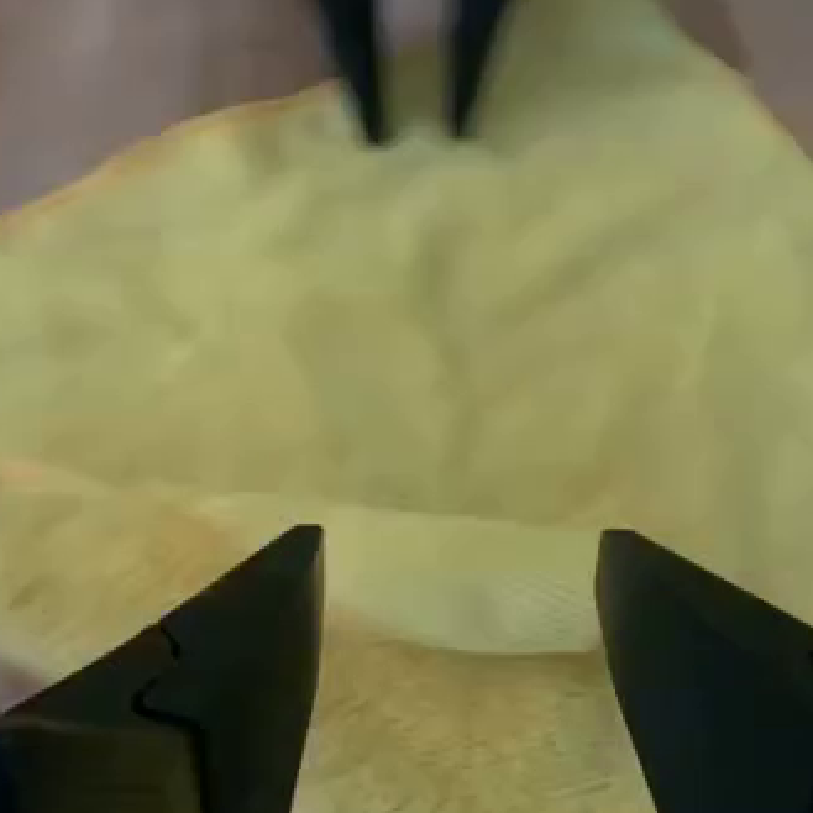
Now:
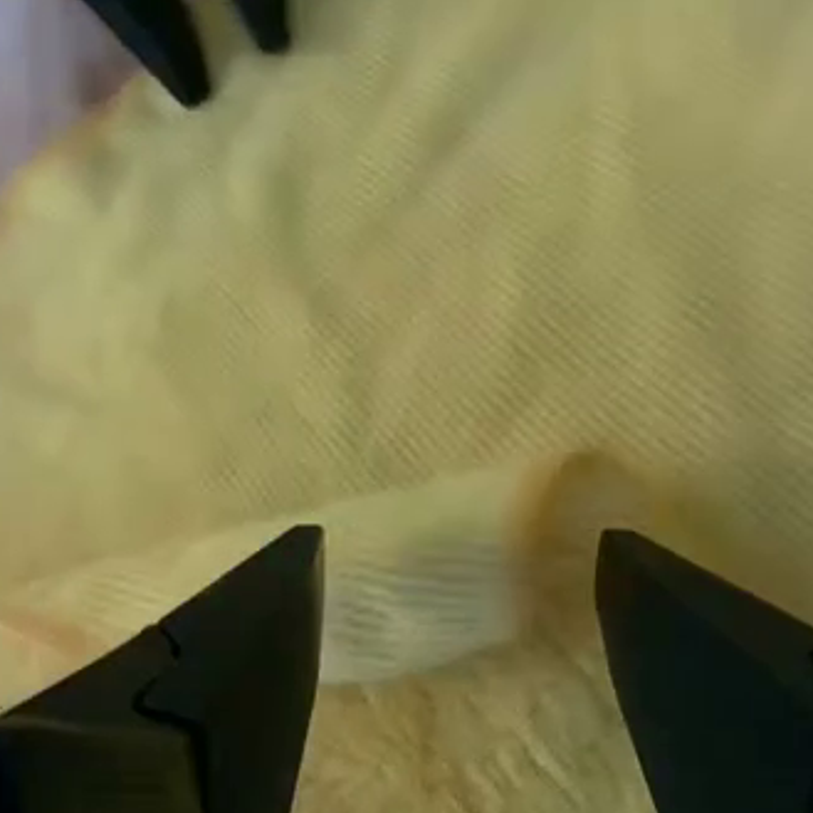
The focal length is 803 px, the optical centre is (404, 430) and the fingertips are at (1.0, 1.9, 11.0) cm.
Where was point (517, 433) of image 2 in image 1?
[593, 507]
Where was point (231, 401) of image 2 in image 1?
[351, 398]
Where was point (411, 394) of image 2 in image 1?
[511, 448]
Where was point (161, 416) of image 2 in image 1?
[282, 385]
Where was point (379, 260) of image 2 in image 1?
[498, 346]
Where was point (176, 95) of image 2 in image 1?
[356, 126]
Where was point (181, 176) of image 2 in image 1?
[342, 197]
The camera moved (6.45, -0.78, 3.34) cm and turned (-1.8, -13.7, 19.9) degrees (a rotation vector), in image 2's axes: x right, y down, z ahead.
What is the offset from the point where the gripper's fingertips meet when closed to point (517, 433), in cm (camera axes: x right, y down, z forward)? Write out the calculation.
Same point in image 1: (593, 507)
Lens distortion: small
Without the rotation = (593, 507) rotated by (1.8, 13.7, -19.9) degrees = (820, 378)
Parallax in x = 820 − 517 = 303 px
Pixels from centre = 820 − 404 = 416 px
Depth = (focal length × move right − pixels from centre × move ahead) / parallax = (803 × 6.45 − 416 × 3.34) / 303 = (5179.35 − 1389.44) / 303 = 3789.91 / 303 = 12.5 cm
Right of the camera = (x − centre x) × depth / focal length = (517 − 404) × 12.5 / 803 = 1.8 cm
Down from the camera = (y − centre y) × depth / focal length = (433 − 430) × 12.5 / 803 = 0.0 cm
From the fingertips = (right, down, depth) − fingertips = (1.8, 0.0, 12.5) − (1.0, 1.9, 11.0) = (0.8, -1.9, 1.5) cm
Between the fingers? no
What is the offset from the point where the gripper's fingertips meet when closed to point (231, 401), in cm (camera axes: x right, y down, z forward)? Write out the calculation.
Same point in image 1: (351, 398)
Lens distortion: small
Without the rotation = (351, 398) rotated by (1.8, 13.7, -19.9) degrees = (528, 359)
Parallax in x = 528 − 231 = 297 px
Pixels from centre = 528 − 404 = 124 px
Depth = (focal length × move right − pixels from centre × move ahead) / parallax = (803 × 6.45 − 124 × 3.34) / 297 = (5179.35 − 414.16) / 297 = 4765.19 / 297 = 16.0 cm
Right of the camera = (x − centre x) × depth / focal length = (231 − 404) × 16.0 / 803 = -3.4 cm
Down from the camera = (y − centre y) × depth / focal length = (401 − 430) × 16.0 / 803 = -0.6 cm
From the fingertips = (right, down, depth) − fingertips = (-3.4, -0.6, 16.0) − (1.0, 1.9, 11.0) = (-4.4, -2.5, 5.0) cm
Between the fingers? no
